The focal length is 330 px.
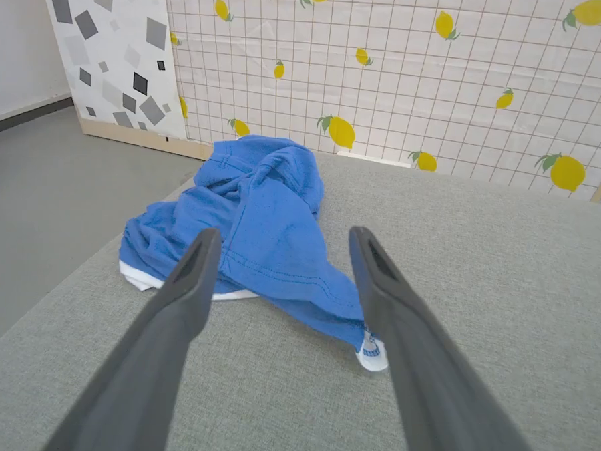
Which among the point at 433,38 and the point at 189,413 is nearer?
the point at 189,413

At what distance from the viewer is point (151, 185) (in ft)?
3.580

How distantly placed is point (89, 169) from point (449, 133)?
122.8 centimetres

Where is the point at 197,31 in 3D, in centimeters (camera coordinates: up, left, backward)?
(58.5, 30.6, -92.6)

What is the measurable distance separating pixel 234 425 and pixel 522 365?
0.196 meters

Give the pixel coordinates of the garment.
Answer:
[260,220]

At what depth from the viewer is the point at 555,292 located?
0.285 meters

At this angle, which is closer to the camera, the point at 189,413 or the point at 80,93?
the point at 189,413

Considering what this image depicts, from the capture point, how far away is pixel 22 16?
1.269 meters

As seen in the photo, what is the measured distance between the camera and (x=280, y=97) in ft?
3.189

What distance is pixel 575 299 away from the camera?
0.920 feet

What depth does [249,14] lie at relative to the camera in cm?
86.1

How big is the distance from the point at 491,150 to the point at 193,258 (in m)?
0.971

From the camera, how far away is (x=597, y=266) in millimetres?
315

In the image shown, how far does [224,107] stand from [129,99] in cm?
40.3

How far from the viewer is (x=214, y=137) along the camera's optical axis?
111.3 centimetres

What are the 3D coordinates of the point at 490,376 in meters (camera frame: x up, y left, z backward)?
(-0.100, -0.125, -0.226)

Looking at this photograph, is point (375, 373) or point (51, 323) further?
point (51, 323)
